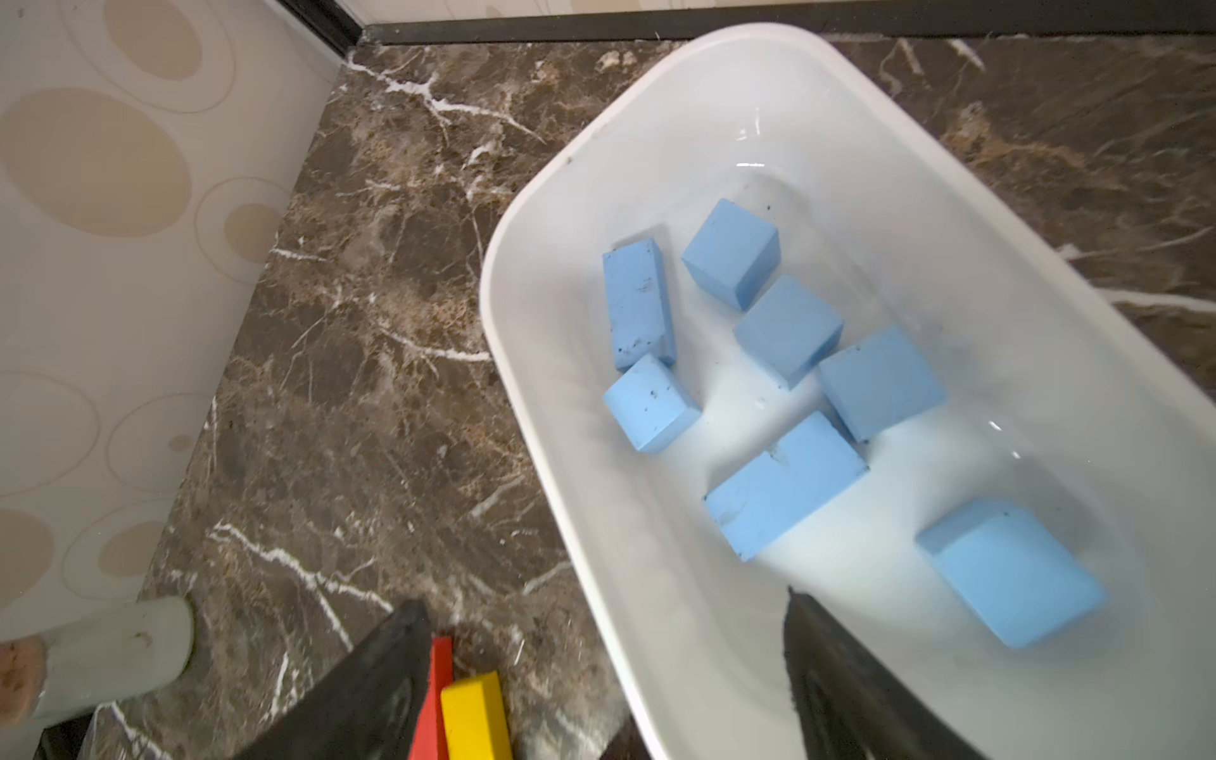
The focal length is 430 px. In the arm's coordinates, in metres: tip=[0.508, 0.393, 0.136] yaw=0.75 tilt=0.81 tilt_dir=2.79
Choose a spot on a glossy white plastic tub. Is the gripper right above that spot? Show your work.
Glossy white plastic tub: at (855, 120)
Spot straight below the gripper: (713, 554)
Offset right in the picture ≈ 0.069 m
Offset up in the picture ≈ 0.143 m
Picture right, in the arm's axes = (cos(yaw), sin(yaw)) = (cos(0.75), sin(0.75)) = (0.732, 0.682)
Picture up, in the arm's axes = (-sin(yaw), cos(yaw)) = (-0.682, 0.732)
Move = offset right * picture right + offset up * picture up = 0.069 * (0.732, 0.682) + 0.143 * (-0.682, 0.732) = (-0.047, 0.152) m
New position = tip + move = (0.508, 0.393) + (-0.047, 0.152) = (0.461, 0.545) m
Distance to move = sqrt((-0.047)^2 + 0.152^2) = 0.159 m
Lined up (within 0.02 m)? 0.159 >= 0.02, so no
